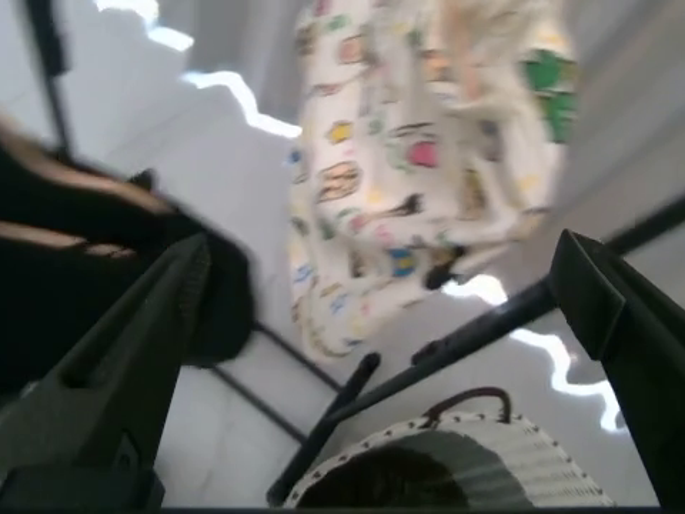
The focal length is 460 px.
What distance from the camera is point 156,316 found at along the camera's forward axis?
0.368ft

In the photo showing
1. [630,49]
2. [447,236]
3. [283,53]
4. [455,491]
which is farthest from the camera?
[283,53]

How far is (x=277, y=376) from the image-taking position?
3.414 feet

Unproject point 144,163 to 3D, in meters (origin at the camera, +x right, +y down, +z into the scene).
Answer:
(-0.499, -0.237, 1.165)

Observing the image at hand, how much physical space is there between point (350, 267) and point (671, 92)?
2.119 ft

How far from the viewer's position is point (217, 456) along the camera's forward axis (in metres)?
0.94

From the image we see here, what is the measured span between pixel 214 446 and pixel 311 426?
0.21 m

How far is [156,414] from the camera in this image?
11.9 centimetres

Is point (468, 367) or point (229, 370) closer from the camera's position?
point (229, 370)

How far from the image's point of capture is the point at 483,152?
264mm

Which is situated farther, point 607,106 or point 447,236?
point 607,106

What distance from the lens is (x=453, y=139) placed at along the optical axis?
31.1cm

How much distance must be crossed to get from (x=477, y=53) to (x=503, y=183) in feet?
0.31

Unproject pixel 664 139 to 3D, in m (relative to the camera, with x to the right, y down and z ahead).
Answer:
(0.555, -0.203, 0.772)

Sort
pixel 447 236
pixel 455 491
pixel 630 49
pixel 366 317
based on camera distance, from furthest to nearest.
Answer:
pixel 455 491
pixel 630 49
pixel 366 317
pixel 447 236

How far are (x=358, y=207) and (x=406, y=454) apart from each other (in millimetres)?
674

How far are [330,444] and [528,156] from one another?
2.985 feet

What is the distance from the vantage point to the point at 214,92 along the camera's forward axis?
1.33 meters

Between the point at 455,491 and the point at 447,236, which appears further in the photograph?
the point at 455,491

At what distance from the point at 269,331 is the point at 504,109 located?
927 mm

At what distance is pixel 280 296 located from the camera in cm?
112.9

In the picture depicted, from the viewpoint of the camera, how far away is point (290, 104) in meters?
1.29

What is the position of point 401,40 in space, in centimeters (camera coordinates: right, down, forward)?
(4.4, -15.7, 33.1)
